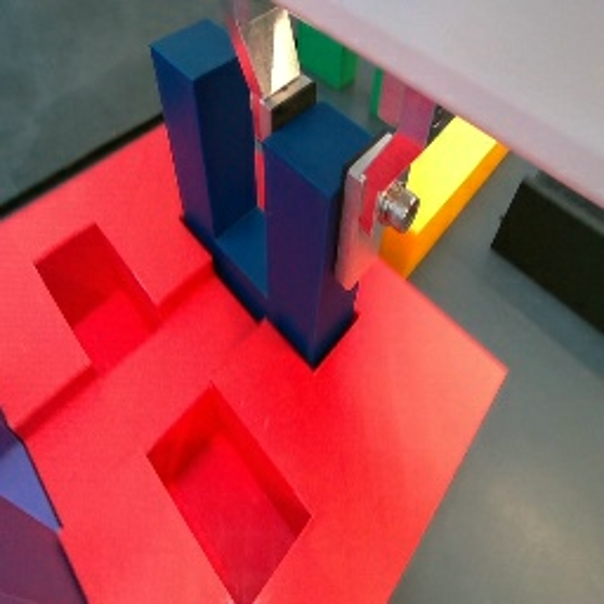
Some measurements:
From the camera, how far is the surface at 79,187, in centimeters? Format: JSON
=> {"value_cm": 21.4}
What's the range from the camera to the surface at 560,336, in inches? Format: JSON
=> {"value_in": 9.6}
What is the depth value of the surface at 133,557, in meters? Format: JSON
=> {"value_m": 0.128}
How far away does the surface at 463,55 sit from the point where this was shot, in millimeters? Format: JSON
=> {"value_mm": 64}
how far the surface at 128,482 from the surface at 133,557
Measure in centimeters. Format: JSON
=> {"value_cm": 2.1}
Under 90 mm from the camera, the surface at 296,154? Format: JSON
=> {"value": false}
